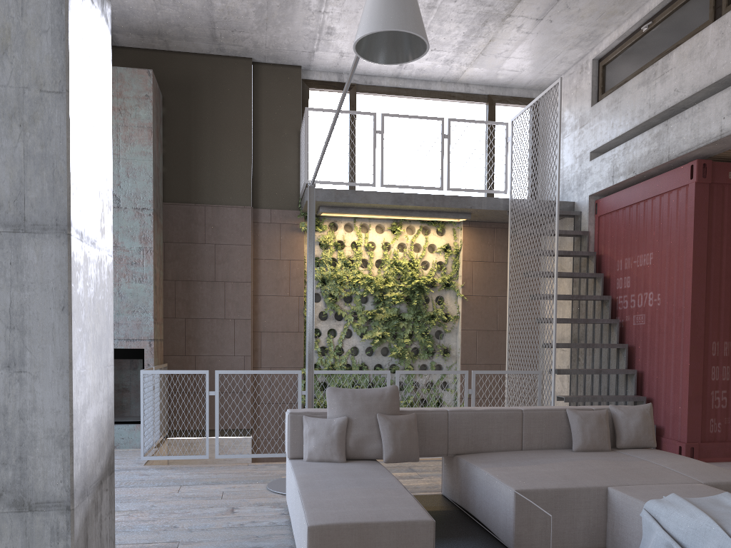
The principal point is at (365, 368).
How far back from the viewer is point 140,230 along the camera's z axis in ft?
24.6

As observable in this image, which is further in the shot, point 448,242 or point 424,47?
point 448,242

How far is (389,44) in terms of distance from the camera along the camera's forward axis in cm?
361

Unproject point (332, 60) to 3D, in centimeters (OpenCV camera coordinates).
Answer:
(-45, -417, 847)

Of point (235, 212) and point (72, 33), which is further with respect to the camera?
point (235, 212)

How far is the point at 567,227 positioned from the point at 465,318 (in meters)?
1.88

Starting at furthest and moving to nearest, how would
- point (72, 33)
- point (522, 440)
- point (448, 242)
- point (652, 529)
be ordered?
point (448, 242), point (522, 440), point (652, 529), point (72, 33)

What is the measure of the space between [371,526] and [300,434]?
1.66m

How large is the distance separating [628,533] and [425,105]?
730 cm

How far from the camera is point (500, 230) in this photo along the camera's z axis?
9.20 meters

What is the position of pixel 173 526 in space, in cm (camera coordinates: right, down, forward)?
(-137, 112, 445)

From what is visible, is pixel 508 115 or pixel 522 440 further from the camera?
pixel 508 115

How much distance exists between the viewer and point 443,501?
5022mm

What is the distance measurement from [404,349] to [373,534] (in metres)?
6.08

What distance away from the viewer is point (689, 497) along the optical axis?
3.58 metres

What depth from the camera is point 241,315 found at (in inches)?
336

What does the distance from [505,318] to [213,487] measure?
5321 mm

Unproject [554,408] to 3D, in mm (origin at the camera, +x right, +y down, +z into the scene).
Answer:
(1529, 326, 5069)

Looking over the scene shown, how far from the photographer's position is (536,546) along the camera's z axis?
3.83m

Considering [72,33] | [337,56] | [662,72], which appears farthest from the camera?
[337,56]

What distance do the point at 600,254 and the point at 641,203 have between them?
3.16ft

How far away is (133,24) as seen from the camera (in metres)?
7.57

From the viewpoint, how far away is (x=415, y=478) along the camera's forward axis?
608 centimetres
